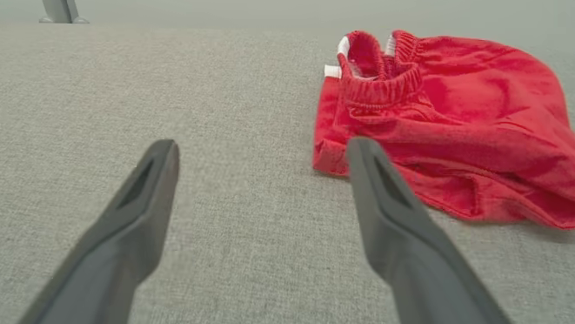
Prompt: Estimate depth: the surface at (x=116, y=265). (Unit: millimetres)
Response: 72 millimetres.

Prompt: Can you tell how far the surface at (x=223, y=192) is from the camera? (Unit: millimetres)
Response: 254 millimetres.

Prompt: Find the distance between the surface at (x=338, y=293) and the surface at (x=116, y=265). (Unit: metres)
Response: 0.158 metres.

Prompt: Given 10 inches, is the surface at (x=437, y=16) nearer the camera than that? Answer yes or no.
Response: No.

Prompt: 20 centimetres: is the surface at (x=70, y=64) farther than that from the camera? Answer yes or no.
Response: Yes.

